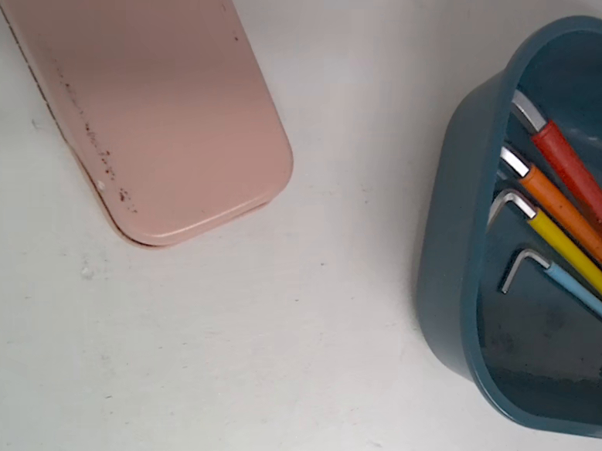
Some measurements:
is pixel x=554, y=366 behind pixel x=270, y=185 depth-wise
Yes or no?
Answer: yes
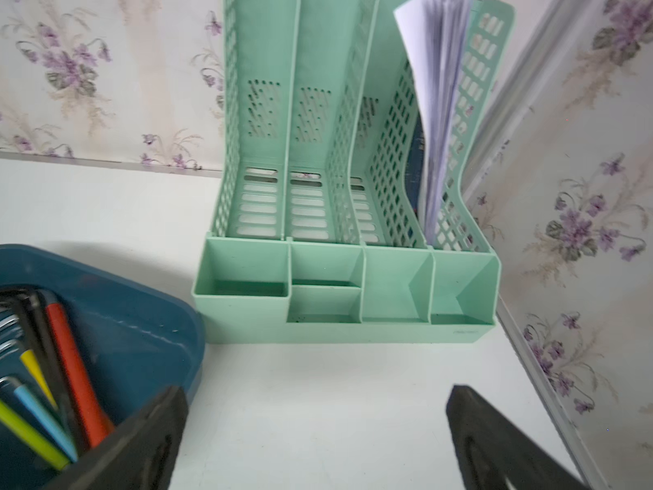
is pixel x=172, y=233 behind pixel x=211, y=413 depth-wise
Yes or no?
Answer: yes
